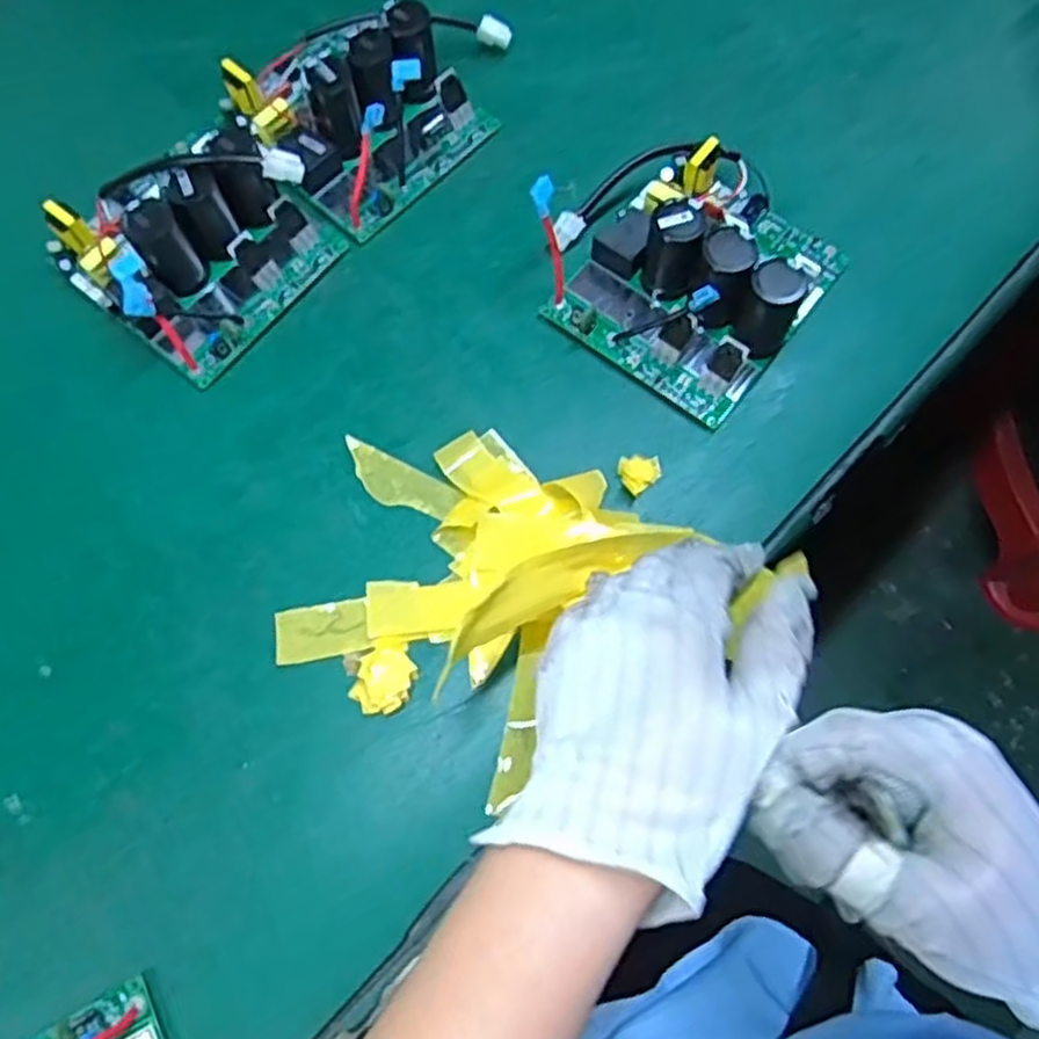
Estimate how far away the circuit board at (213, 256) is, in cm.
48.2
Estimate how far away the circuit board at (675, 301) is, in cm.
46.8
